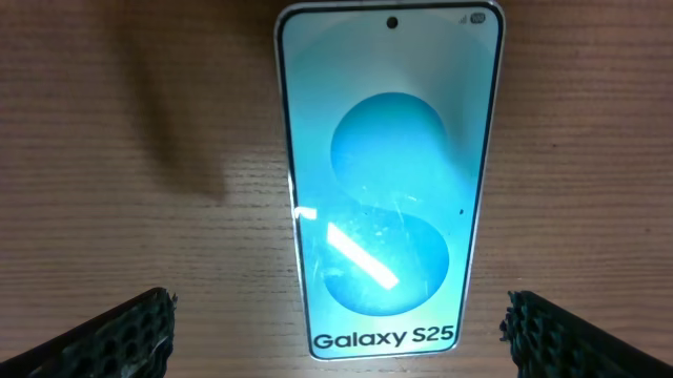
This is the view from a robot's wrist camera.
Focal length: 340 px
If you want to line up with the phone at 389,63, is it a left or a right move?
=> Right.
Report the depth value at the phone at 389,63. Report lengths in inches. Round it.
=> 4 inches.
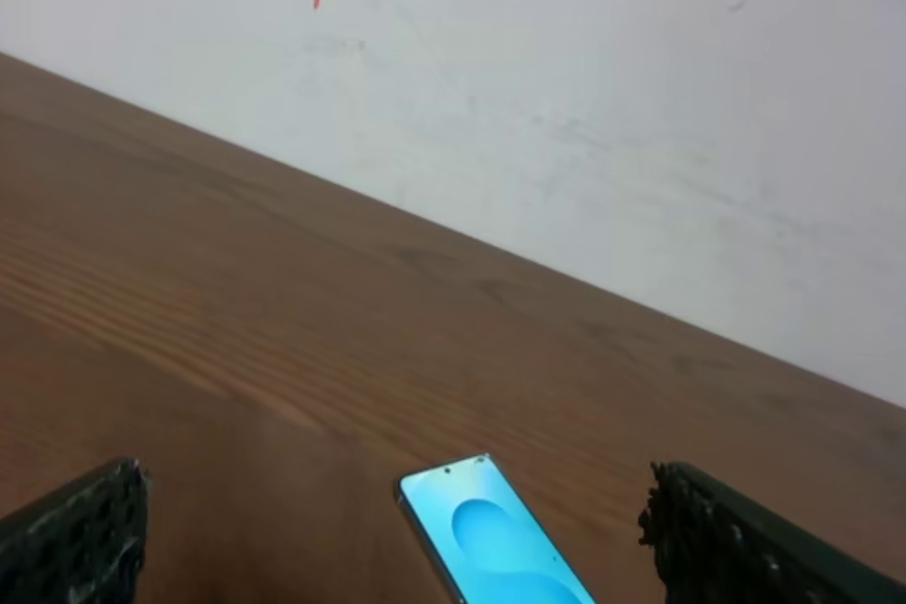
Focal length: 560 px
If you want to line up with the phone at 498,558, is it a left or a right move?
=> Right.
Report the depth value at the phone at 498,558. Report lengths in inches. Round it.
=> 11 inches.
